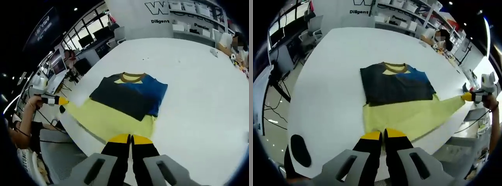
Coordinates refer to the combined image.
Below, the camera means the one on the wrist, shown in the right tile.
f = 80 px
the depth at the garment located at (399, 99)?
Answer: 27.8 cm
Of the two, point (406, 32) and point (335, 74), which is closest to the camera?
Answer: Point (335, 74)
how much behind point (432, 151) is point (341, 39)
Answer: 25.8 cm
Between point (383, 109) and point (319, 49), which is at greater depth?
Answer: Point (319, 49)
